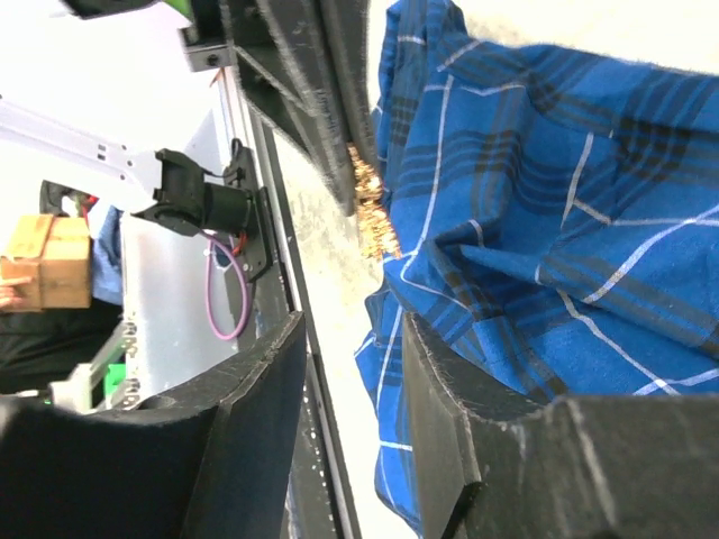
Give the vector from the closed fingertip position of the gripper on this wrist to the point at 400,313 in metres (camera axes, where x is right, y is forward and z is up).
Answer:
(0.031, 0.205, -0.019)

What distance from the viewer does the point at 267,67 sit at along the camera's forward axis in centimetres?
16.9

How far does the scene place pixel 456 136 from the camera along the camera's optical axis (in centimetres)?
27.3

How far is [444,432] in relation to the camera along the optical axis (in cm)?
6.2

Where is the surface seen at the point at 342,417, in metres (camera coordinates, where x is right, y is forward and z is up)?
(-0.026, 0.441, -0.150)

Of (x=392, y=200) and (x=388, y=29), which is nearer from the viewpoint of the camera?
(x=392, y=200)

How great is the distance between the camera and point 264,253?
0.562m

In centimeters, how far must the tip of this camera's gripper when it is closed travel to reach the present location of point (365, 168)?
5.4

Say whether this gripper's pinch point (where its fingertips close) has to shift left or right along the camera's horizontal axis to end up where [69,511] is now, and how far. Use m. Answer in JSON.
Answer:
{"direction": "left", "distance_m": 0.021}

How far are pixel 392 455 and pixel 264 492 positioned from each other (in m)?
0.229

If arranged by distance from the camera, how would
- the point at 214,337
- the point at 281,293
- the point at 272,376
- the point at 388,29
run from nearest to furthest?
the point at 272,376 < the point at 388,29 < the point at 281,293 < the point at 214,337

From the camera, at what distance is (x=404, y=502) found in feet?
0.971

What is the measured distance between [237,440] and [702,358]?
0.198m

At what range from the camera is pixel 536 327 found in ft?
0.677

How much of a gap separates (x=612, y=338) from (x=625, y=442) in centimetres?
18.6

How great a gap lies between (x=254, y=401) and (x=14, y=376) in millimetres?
1316

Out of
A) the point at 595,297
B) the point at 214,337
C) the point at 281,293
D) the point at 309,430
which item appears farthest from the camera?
the point at 214,337

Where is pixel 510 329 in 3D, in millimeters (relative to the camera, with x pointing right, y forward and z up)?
(64, 199, -28)

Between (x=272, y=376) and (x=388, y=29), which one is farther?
(x=388, y=29)

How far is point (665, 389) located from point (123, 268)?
1102mm

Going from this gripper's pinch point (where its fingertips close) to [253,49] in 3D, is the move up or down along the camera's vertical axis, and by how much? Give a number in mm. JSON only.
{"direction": "up", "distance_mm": 104}

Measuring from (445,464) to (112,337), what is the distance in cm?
106.2

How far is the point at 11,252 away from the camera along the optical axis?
1006 millimetres

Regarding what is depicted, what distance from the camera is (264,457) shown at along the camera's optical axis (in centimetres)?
9.0

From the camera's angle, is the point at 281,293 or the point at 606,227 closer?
the point at 606,227

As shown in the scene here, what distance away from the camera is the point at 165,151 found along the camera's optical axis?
506 millimetres

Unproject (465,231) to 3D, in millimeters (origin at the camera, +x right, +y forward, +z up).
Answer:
(48, 218, 17)
